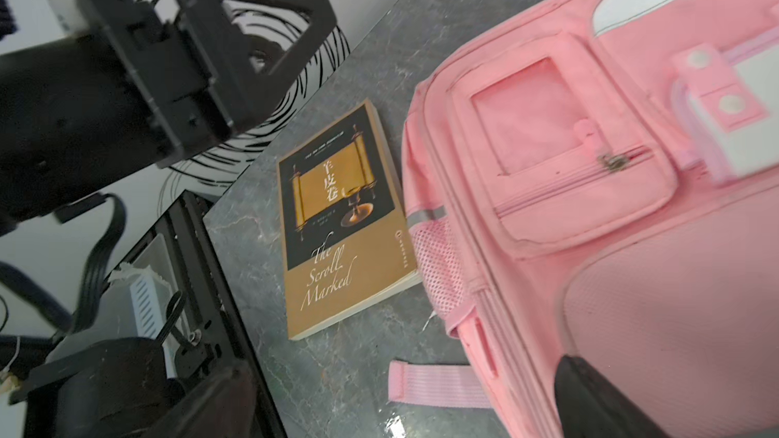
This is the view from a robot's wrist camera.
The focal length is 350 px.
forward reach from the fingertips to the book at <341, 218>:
23.9 cm
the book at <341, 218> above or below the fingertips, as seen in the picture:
above
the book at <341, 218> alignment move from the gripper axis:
left by 5.8 cm, down by 10.8 cm
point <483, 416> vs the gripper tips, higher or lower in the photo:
lower
